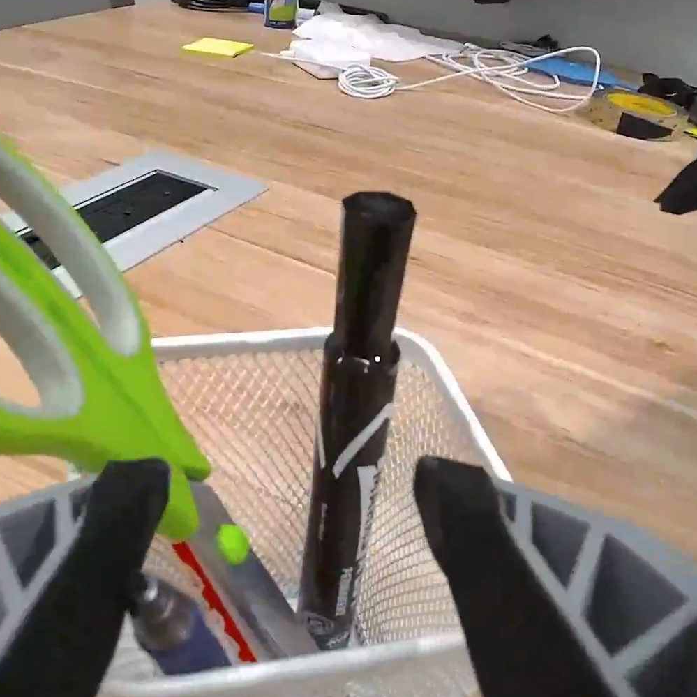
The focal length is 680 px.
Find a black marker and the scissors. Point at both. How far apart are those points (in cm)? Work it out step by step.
Black marker: pixel (361, 366), depth ≈ 15.0 cm
Scissors: pixel (107, 409), depth ≈ 14.0 cm
Difference across the image ≈ 5.5 cm
Depth difference = 15.0 - 14.0 = 1.0 cm
Total distance = √(difference across the image² + depth difference²) = √(5.5² + 1.0²) = 5.6 cm
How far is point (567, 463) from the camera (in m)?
0.30
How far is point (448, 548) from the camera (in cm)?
10.2
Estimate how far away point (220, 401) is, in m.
0.19
